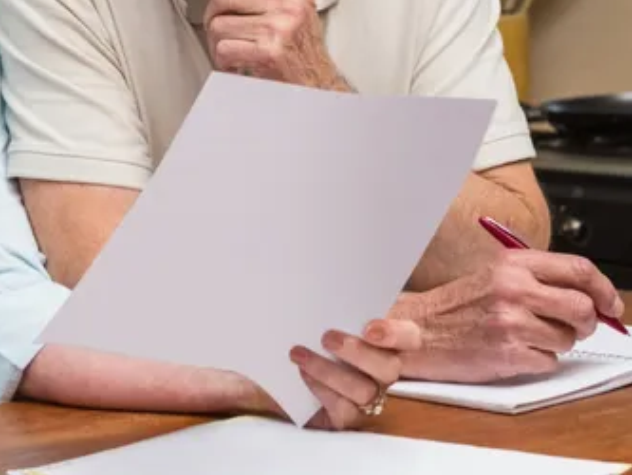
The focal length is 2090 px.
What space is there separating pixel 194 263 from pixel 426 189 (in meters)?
0.18

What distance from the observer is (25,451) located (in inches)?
63.9

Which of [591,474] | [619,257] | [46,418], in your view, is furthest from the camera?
[619,257]

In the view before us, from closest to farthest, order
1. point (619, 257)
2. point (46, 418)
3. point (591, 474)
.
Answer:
point (591, 474) < point (46, 418) < point (619, 257)

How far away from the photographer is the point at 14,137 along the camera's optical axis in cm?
202

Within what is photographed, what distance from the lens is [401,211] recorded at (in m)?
1.53

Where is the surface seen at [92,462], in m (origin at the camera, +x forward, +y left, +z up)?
(1.56, 0.17, -0.17)

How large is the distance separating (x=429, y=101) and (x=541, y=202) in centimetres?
76

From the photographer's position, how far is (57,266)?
1973 millimetres

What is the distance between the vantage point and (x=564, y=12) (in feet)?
13.4

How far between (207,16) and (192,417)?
0.49 metres

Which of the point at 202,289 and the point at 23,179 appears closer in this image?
the point at 202,289

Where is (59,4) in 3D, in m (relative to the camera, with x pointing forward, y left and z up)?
(2.11, 0.26, 0.24)

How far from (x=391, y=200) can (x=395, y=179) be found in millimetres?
19

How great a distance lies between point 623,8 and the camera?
3.94m

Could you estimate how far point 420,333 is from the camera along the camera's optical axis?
1.75m

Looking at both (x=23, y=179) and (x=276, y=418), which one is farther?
(x=23, y=179)

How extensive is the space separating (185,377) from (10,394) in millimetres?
188

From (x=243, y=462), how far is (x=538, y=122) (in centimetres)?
244

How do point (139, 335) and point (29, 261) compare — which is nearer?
point (139, 335)

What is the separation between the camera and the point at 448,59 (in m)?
2.23

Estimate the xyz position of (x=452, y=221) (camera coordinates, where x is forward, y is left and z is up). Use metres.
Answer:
(2.09, -0.14, 0.02)

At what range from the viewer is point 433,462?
1.53 m
